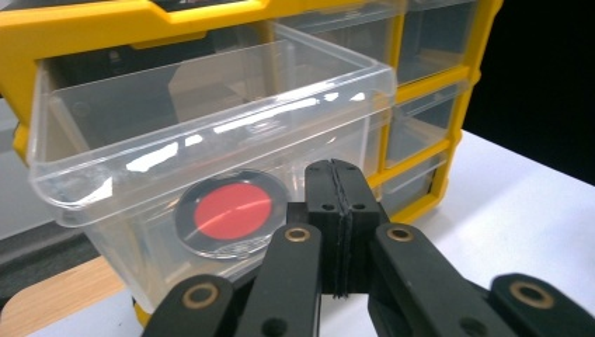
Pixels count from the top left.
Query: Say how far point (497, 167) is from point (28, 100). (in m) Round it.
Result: 0.61 meters
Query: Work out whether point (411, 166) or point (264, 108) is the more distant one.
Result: point (411, 166)
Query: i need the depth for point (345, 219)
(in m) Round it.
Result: 0.08 meters
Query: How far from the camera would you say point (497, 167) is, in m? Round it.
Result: 0.53 meters
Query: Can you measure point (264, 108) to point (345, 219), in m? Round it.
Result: 0.04 meters
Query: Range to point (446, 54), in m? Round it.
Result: 0.32 meters
